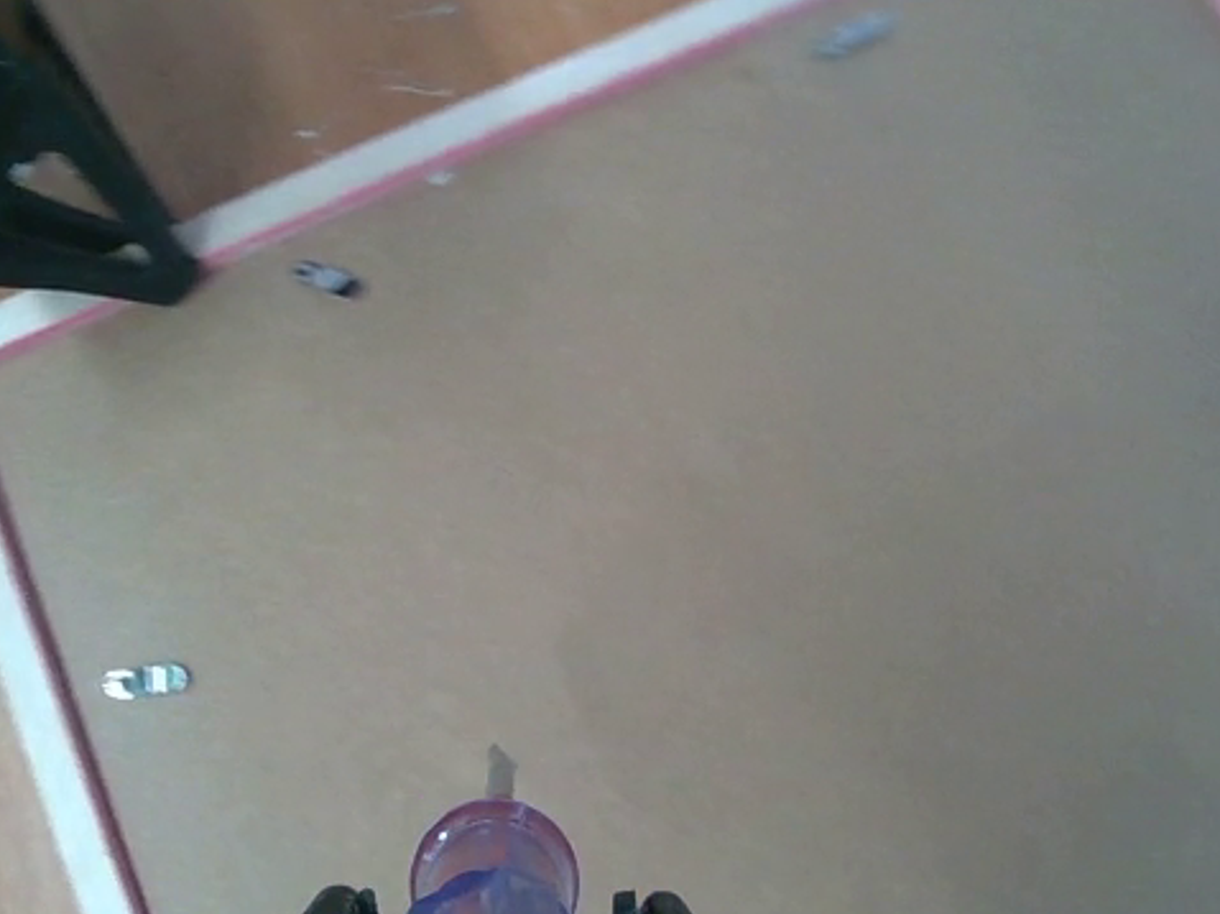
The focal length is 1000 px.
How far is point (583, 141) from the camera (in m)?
0.32
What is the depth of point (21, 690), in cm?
29.4
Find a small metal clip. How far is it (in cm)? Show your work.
Position in the image: (154, 677)
Edge pixels: (102, 688), (191, 674)
Apparent span = sqrt((191 - 102)**2 + (688 - 674)**2) = 90 px
Actual span ~ 2.7 cm
Depth = focal length * actual span / apparent span = 1000 * 2.7 / 90 = 30.0 cm
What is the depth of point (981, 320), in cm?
29.8
